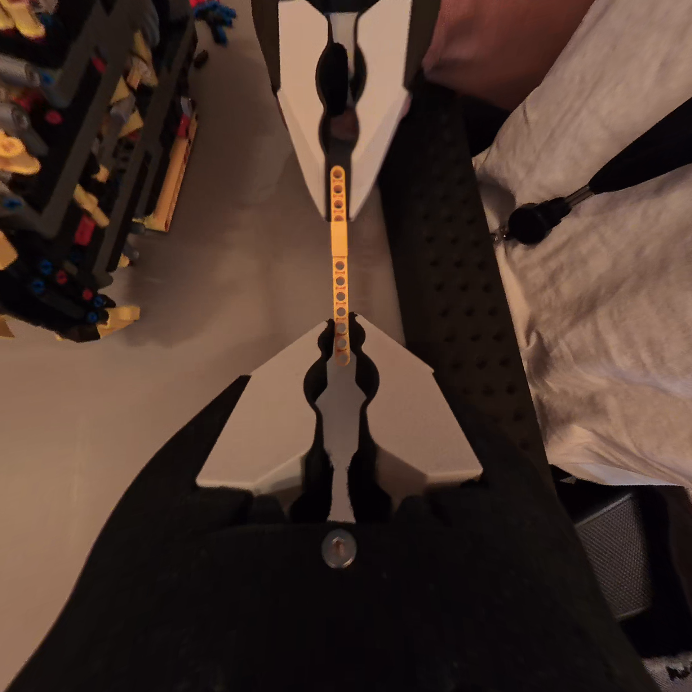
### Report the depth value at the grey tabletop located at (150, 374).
7.0 inches.

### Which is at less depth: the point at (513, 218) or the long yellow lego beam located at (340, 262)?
The long yellow lego beam located at (340, 262).

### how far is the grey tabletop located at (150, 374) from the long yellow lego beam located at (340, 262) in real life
5.3 inches.

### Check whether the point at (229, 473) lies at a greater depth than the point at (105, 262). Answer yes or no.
No.

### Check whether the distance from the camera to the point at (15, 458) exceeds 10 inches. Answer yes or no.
No.

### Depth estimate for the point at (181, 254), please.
7.9 inches.

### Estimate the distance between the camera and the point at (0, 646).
5.3 inches.

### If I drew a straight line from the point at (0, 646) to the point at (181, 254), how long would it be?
8.5 inches.

